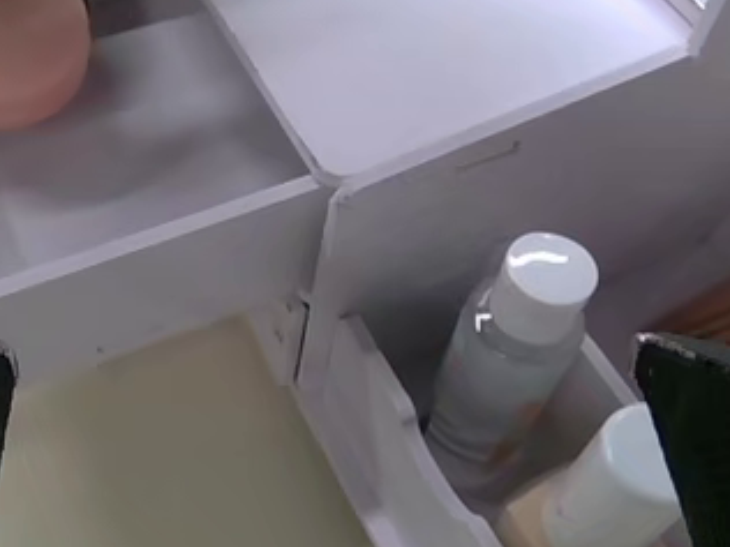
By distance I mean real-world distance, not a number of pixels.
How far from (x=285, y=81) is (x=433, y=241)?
0.060 metres

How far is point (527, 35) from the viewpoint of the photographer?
0.265m

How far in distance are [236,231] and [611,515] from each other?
107mm

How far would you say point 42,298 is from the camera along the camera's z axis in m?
0.205

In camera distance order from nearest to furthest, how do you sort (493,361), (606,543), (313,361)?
(606,543) < (493,361) < (313,361)

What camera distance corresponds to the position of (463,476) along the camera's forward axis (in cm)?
27.2

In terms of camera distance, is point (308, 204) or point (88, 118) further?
point (88, 118)

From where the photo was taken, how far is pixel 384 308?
0.276 meters

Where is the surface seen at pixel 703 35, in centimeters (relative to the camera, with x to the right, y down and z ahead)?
(8.7, -6.2, 24.9)

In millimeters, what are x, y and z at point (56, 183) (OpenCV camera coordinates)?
(-93, -27, 264)

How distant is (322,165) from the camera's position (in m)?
0.227

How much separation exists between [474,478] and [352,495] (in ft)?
0.141

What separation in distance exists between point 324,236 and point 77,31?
0.098m

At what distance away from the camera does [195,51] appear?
302mm

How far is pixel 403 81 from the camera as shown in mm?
247

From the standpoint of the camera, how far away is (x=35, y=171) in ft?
0.870

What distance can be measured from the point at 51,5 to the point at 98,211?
0.203 feet

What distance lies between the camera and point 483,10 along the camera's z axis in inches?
10.60

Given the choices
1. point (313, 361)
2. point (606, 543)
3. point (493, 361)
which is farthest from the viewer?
point (313, 361)

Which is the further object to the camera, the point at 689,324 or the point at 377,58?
the point at 689,324

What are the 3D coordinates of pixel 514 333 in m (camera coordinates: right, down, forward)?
(0.037, 0.015, 0.235)

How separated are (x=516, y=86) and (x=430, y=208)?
1.62 inches
